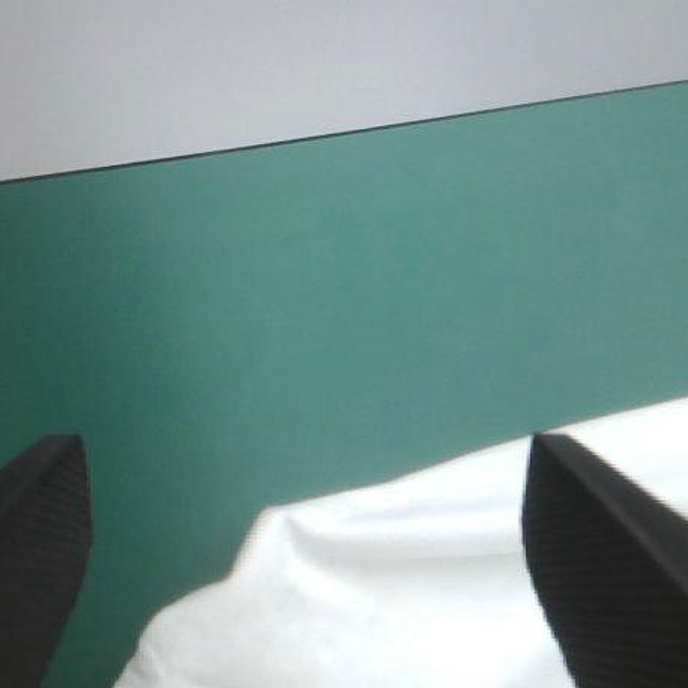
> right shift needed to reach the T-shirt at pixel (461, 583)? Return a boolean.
true
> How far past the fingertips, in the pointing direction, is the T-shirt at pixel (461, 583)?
9.1cm
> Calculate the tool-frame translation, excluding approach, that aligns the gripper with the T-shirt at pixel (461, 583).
right by 5.0cm / down by 10.2cm
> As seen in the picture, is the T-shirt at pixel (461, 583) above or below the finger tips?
below
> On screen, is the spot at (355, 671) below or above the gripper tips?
below
